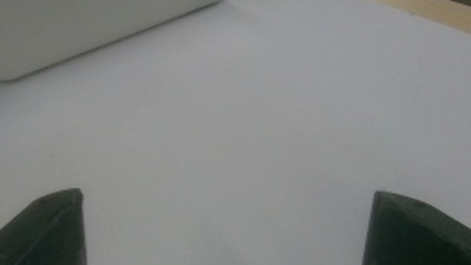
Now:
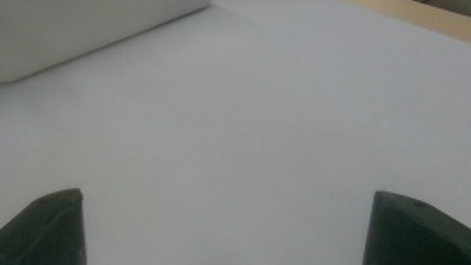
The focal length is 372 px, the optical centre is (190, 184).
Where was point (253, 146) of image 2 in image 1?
[265, 156]
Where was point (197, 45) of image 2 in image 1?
[206, 43]
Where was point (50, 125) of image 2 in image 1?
[50, 128]
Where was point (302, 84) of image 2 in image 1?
[318, 88]
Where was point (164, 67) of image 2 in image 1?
[171, 66]
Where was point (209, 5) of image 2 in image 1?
[220, 0]
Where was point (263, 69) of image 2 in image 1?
[276, 70]
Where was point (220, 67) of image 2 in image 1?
[231, 68]
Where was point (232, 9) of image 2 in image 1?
[244, 4]
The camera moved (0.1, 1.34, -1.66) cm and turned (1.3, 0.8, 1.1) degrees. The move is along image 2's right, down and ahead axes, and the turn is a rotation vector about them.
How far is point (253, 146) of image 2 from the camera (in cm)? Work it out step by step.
In image 1: (265, 156)
Lens distortion: small
Without the rotation = (265, 156) rotated by (-1.3, -0.8, -1.1) degrees = (259, 163)
Disparity in y = 163 - 146 = 17 px
Pixels from centre = 163 - 184 = -21 px
Depth = (focal length * move down - pixels from centre * move ahead) / disparity = (372 * 1.34 - (-21) * (-1.66)) / 17 = (498.48 - 34.86) / 17 = 463.62 / 17 = 27.3 cm
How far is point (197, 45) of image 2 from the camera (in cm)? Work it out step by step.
In image 1: (206, 43)
Lens distortion: small
Without the rotation = (206, 43) rotated by (-1.3, -0.8, -1.1) degrees = (198, 52)
Disparity in y = 52 - 45 = 7 px, too small to triangulate
Depth ≈ 37.7 cm
